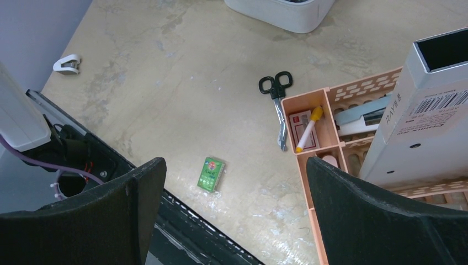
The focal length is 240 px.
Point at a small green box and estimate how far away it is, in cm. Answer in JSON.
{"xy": [213, 167], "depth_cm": 44.3}
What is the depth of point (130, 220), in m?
0.10
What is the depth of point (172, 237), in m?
0.46
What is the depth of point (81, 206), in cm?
7.3
